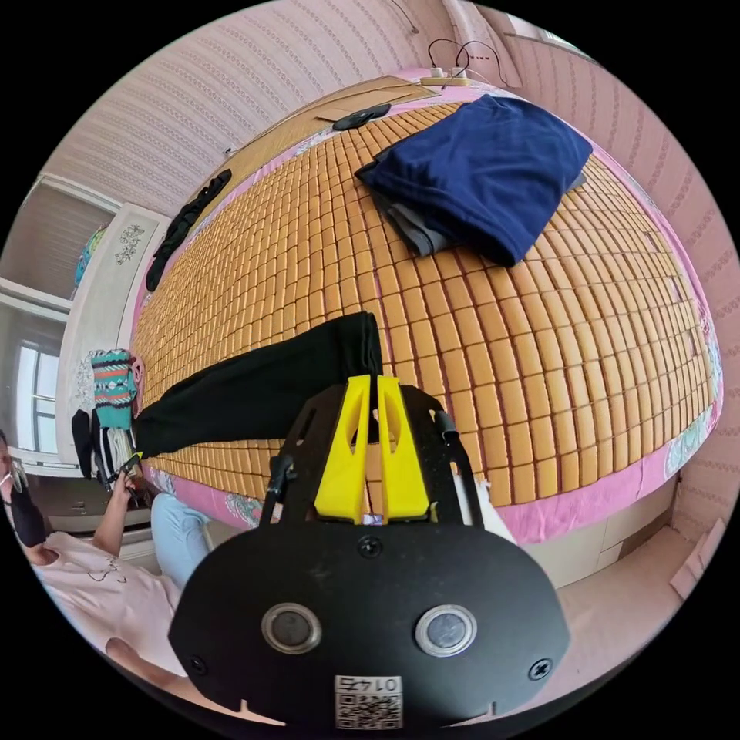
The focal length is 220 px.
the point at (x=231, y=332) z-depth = 295 millimeters
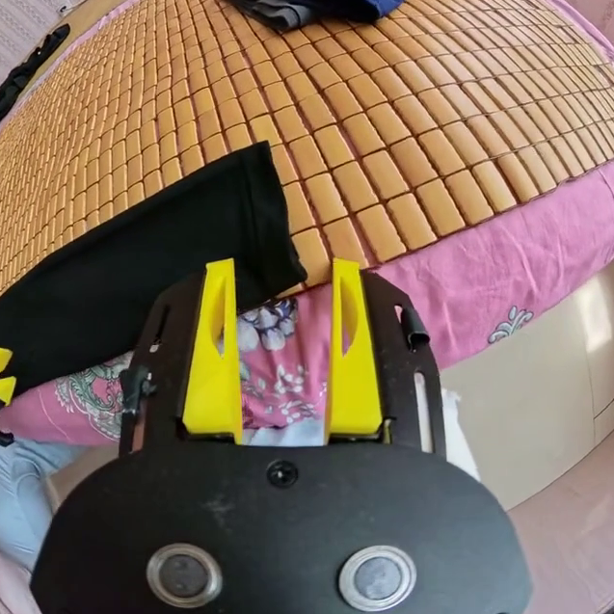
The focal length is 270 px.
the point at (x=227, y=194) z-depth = 163 millimeters
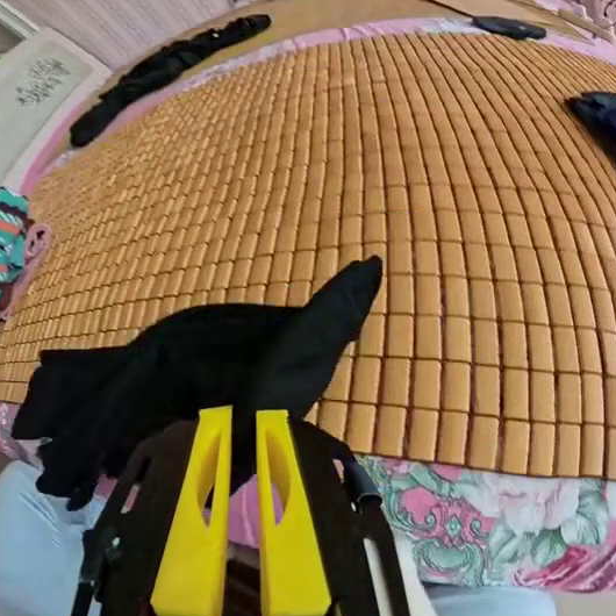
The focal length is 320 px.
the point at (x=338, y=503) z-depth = 70 millimeters
